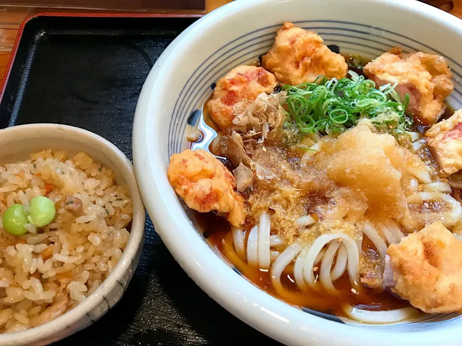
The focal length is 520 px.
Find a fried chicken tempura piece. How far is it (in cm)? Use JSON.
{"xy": [415, 81], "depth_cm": 32.3}
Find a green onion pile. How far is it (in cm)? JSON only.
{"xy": [345, 105], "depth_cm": 31.2}
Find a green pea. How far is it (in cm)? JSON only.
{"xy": [41, 211], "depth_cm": 25.4}
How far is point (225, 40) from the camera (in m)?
0.315
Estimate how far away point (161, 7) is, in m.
0.408
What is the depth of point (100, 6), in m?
0.404
